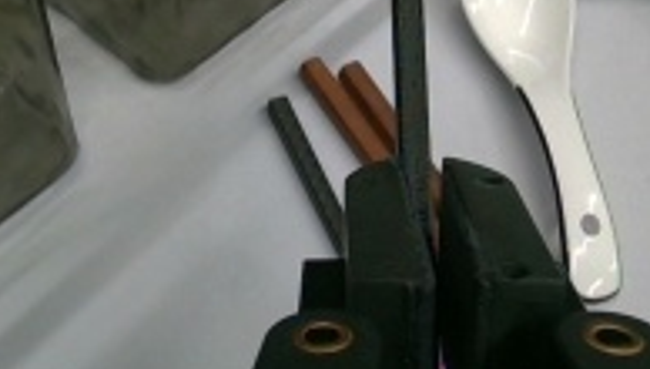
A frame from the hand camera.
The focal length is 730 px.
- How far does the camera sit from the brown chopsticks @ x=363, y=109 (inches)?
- Roughly 8.8 inches
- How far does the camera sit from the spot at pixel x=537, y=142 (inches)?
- Roughly 9.1 inches
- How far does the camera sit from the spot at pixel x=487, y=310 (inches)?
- Roughly 3.0 inches
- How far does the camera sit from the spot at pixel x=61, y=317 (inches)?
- Roughly 7.2 inches
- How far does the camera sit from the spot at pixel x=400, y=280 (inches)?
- Roughly 3.0 inches
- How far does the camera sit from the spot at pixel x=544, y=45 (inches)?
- Roughly 9.3 inches
